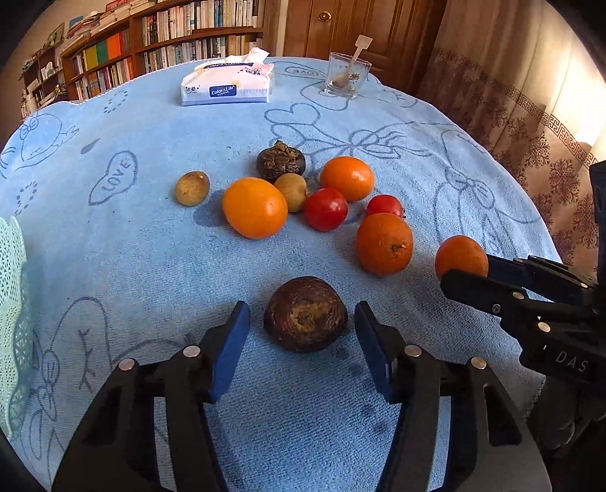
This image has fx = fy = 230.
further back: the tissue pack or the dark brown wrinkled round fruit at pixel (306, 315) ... the tissue pack
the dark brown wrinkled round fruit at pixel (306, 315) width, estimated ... 0.038 m
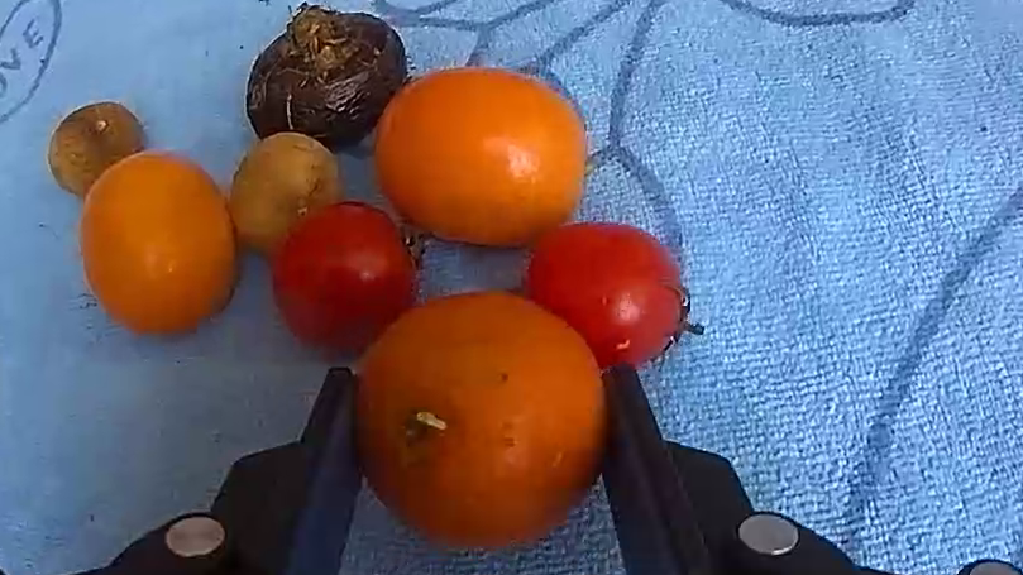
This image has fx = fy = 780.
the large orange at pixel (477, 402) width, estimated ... 0.034 m
